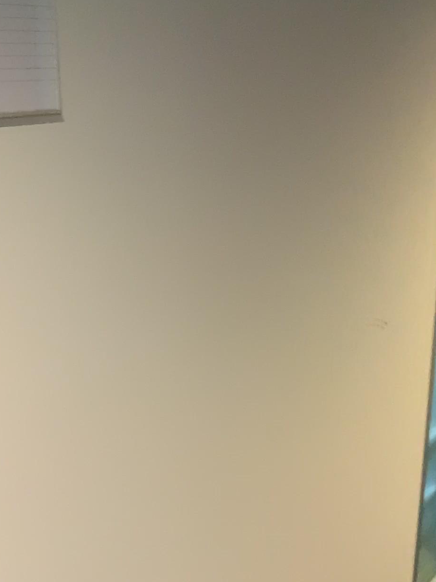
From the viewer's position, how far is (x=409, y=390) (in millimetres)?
1623

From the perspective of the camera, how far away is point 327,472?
1416 mm

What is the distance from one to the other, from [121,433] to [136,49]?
0.47 m

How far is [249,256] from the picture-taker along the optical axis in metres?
1.10

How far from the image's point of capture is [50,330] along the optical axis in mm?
854

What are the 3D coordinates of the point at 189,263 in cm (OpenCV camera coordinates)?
(-4, -4, 101)

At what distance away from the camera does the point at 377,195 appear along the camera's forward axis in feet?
4.45

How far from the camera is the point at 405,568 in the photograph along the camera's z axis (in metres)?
1.80

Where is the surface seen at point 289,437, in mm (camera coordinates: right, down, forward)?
(118, 244, 1287)

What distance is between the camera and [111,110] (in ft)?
2.77

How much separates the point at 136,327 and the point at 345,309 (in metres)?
0.50

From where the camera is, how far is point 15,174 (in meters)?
0.77

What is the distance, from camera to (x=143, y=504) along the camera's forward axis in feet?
3.42

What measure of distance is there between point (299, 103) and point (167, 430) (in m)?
0.51

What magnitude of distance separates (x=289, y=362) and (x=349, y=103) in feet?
1.42

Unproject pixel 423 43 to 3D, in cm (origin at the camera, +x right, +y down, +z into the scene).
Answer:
(37, -45, 133)

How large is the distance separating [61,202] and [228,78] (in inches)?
11.9

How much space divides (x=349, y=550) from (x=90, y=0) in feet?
3.94
